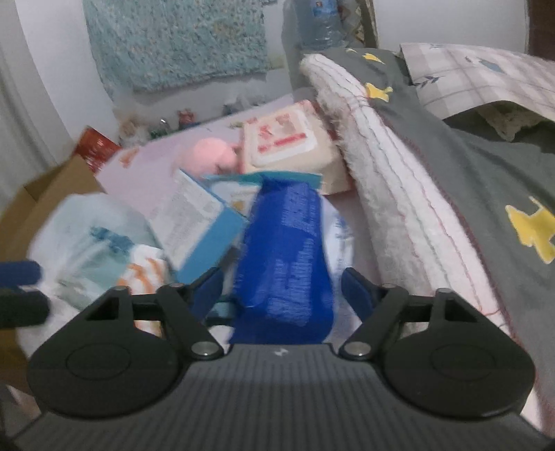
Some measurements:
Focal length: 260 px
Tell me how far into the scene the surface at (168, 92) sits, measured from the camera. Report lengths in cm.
157.4

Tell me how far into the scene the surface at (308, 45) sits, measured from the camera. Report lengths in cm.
130.2

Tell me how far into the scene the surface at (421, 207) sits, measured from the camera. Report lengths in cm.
17.0

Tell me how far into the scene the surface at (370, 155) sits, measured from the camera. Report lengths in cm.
21.8

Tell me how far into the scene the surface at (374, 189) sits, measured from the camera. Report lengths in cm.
19.8

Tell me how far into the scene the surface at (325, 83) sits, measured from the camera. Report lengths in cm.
34.0

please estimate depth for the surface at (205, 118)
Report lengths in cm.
176.5

